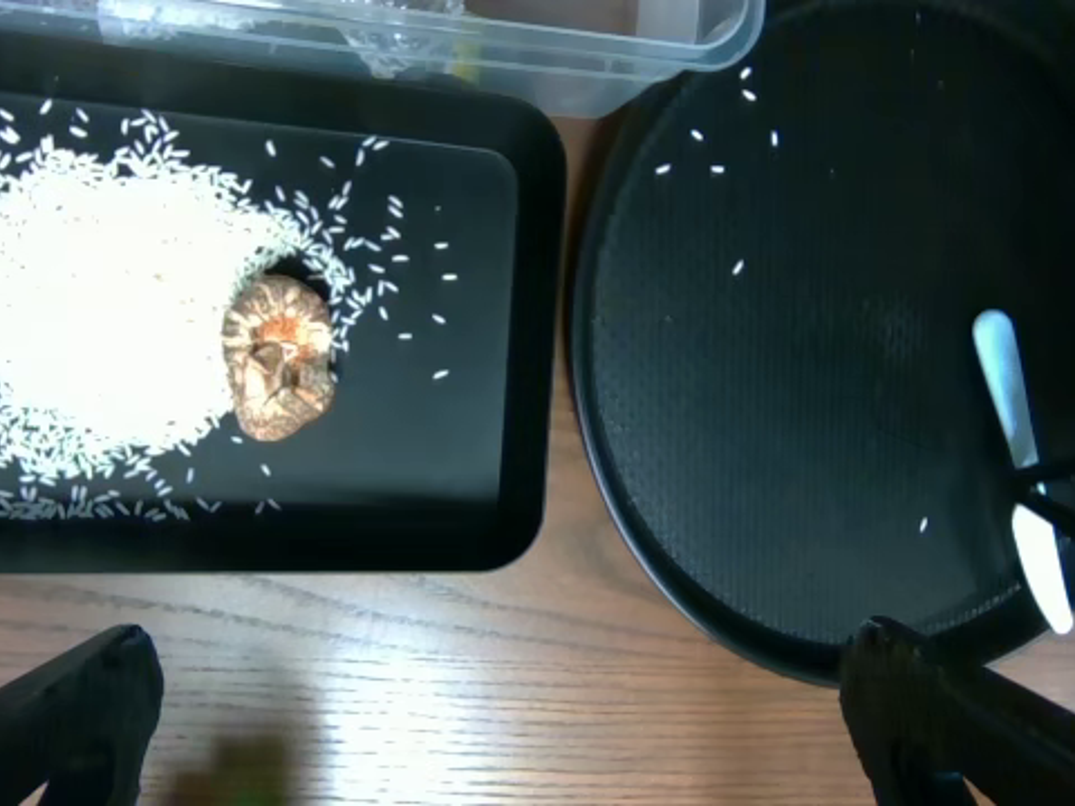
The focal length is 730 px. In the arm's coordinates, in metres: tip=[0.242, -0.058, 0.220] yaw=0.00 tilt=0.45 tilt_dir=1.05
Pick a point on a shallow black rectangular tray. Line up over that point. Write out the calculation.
Shallow black rectangular tray: at (410, 478)
Going straight down, the gripper lands at: (380, 443)
Gap right in the picture ≈ 0.014 m
Gap up in the picture ≈ -0.015 m
Picture right, in the arm's axes = (cos(yaw), sin(yaw)) = (cos(0.00), sin(0.00)) = (1.000, 0.000)
Picture up, in the arm's axes = (-sin(yaw), cos(yaw)) = (0.000, 1.000)
Move = gap right × picture right + gap up × picture up = 0.014 × (1.000, 0.000) + (-0.015) × (0.000, 1.000) = (0.014, -0.015) m
Goal = tip + move = (0.242, -0.058) + (0.014, -0.015) = (0.256, -0.073) m
Length of the move = √(0.014² + (-0.015)²) = 0.021 m
Lined up to begin with (within 0.02 m)? 0.021 ≥ 0.02, so no
